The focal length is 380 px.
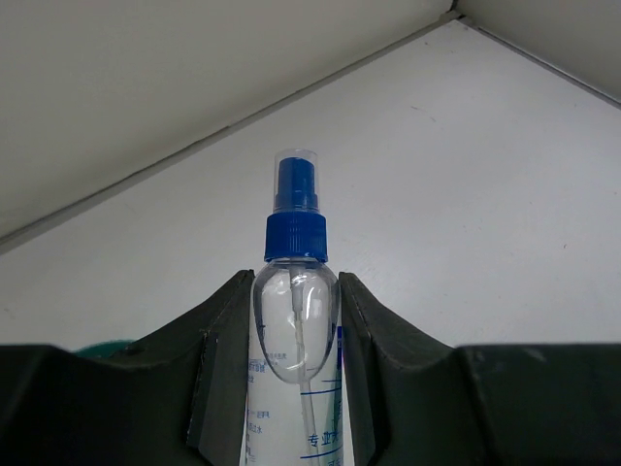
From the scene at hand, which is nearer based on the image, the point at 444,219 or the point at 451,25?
the point at 444,219

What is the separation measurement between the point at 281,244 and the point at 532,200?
0.446 metres

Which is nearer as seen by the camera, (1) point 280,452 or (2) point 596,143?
(1) point 280,452

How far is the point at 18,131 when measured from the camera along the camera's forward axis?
13.59 inches

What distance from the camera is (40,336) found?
0.342 m

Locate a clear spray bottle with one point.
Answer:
(294, 330)

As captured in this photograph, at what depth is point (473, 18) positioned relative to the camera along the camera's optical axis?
71.5 cm

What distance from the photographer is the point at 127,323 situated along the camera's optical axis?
0.354 meters

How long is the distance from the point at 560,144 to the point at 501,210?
172mm

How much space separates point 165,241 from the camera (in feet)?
1.325

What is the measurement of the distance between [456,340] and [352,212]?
0.176 m

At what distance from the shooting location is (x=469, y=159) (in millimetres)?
502

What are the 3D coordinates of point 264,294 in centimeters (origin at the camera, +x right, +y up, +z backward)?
(-1.6, -1.8, -12.4)

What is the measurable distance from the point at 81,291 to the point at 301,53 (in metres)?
0.404

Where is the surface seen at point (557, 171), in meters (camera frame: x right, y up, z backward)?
(0.326, 0.090, -0.502)

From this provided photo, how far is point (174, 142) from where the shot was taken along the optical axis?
477 millimetres

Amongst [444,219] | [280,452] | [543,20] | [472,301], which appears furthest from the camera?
[543,20]

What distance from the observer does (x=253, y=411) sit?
12.0 cm
